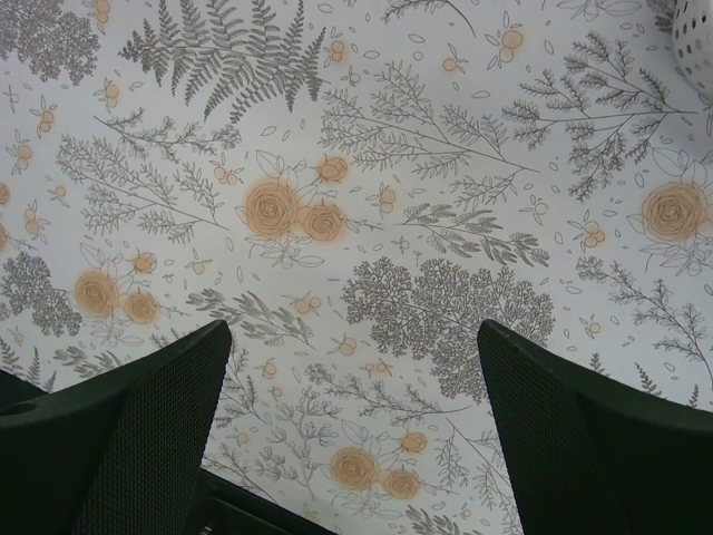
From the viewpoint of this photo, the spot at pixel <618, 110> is two hundred eighty-five millimetres away.
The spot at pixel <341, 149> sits three hundred sixteen millimetres from the camera.
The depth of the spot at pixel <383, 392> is three hundred forty-four millimetres.
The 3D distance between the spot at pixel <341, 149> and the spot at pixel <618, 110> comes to one hundred eighty-seven millimetres.
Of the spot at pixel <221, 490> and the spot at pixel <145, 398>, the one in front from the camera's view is the spot at pixel <145, 398>.
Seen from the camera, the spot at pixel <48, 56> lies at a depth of three hundred thirty-six millimetres.
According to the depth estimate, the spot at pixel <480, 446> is three hundred forty-one millimetres from the camera.
